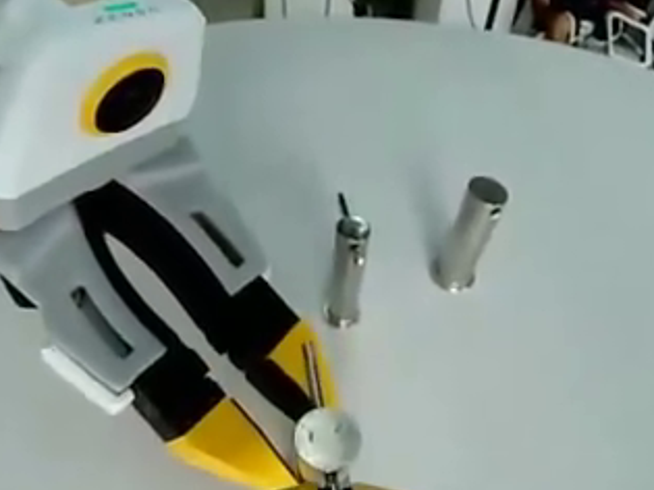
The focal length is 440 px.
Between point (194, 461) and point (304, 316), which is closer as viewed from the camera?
point (194, 461)

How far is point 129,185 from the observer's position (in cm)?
14.1

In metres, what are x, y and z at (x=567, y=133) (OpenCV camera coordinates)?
(0.224, -0.109, 0.361)

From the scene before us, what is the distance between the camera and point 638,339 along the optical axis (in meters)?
0.22

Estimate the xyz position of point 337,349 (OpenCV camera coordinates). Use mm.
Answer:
(5, 50, 207)

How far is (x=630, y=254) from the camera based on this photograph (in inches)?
10.48

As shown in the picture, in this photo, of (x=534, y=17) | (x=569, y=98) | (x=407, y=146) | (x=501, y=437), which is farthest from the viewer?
(x=534, y=17)

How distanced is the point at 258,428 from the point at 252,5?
293.4 cm

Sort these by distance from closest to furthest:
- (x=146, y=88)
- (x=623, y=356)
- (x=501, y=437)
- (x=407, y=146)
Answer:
(x=146, y=88) → (x=501, y=437) → (x=623, y=356) → (x=407, y=146)

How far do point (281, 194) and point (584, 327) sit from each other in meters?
0.20

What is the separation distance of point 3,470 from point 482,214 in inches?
10.23

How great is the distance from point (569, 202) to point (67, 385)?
13.57 inches

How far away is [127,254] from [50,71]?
176 mm

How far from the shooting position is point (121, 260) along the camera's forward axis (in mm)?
235

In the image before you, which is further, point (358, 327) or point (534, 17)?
point (534, 17)

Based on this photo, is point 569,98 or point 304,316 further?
point 569,98

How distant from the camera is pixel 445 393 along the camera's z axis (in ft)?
0.64

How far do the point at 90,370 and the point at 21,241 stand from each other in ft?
0.15

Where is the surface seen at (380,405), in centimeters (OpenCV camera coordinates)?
(2.5, 7.2, 19.0)

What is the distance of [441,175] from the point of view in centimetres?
29.9

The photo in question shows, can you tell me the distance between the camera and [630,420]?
18.5 centimetres

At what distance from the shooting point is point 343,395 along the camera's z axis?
19.2cm

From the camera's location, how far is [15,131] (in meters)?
0.08
